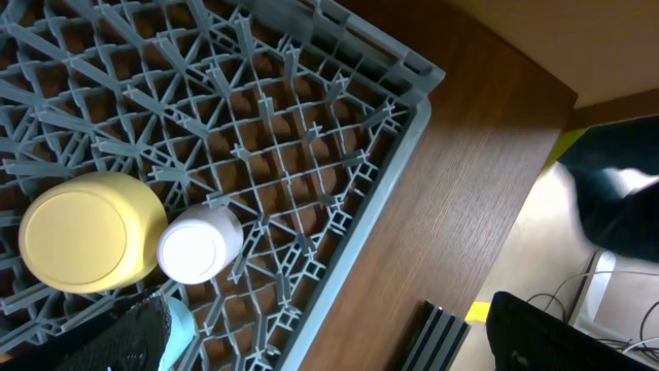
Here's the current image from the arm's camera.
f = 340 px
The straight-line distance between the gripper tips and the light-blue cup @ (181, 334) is 30.3 centimeters.
